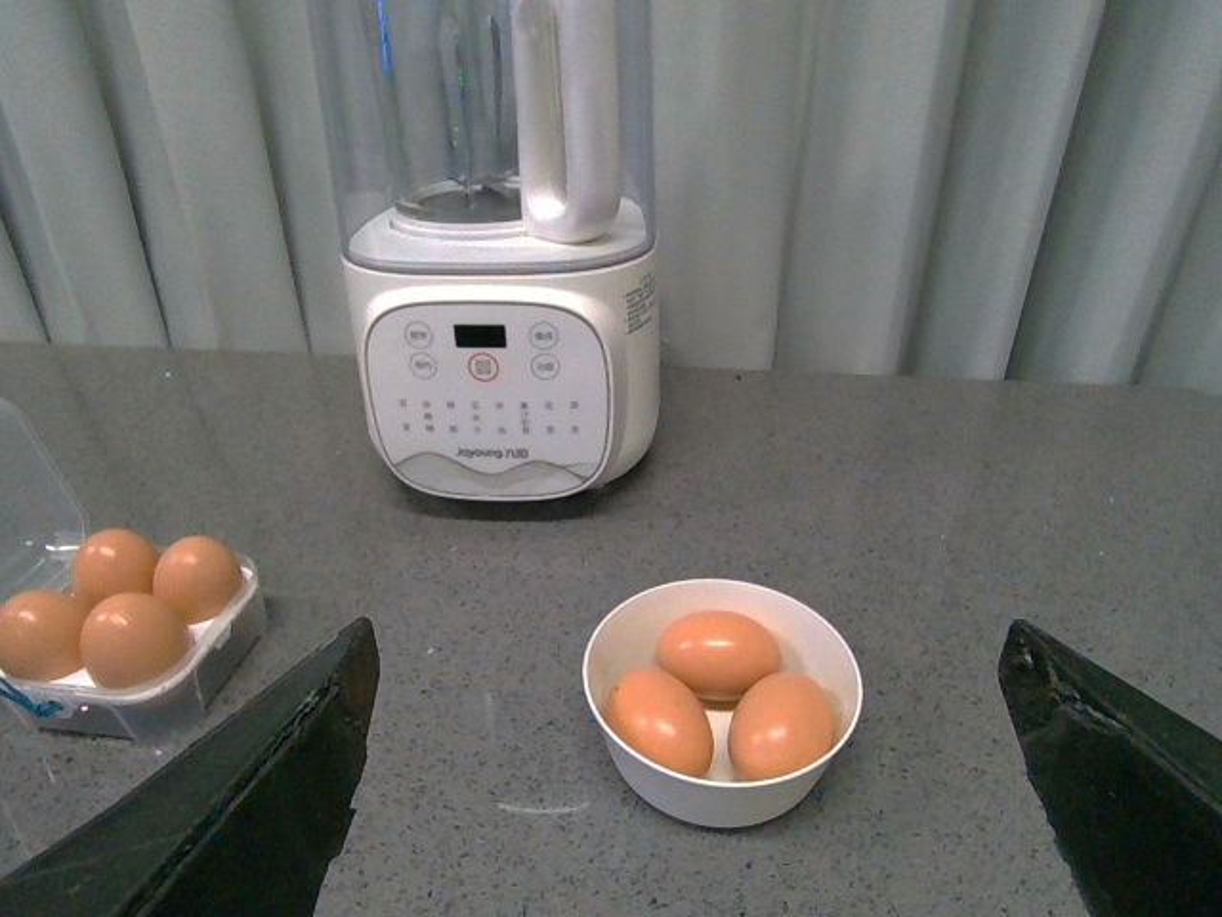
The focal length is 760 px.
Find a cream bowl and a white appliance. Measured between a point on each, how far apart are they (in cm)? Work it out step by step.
Cream bowl: at (724, 786), depth ≈ 28.5 cm
White appliance: at (501, 363), depth ≈ 44.1 cm
Gap across the image ≈ 20.9 cm
Depth gap = 44.1 − 28.5 = 15.6 cm
Distance = √(gap across the image² + depth gap²) = √(20.9² + 15.6²) = 26.1 cm
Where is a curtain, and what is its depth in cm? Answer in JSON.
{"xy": [915, 172], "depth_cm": 63.3}
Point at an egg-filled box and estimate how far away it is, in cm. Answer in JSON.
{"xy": [134, 661], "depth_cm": 33.9}
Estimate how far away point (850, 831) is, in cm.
31.0
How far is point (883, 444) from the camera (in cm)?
59.5
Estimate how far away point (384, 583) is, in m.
0.45
